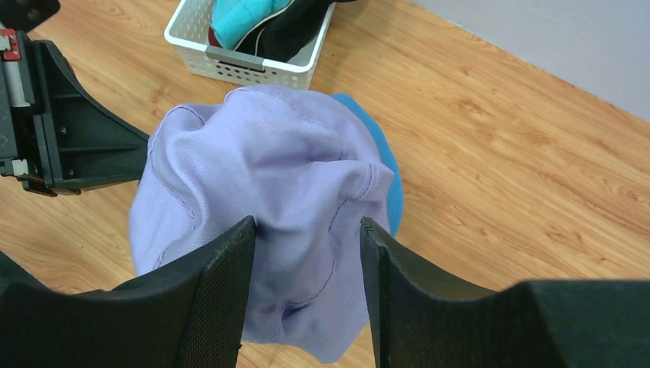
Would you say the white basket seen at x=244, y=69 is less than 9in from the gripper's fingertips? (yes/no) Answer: No.
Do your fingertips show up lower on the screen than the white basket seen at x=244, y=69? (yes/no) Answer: Yes.
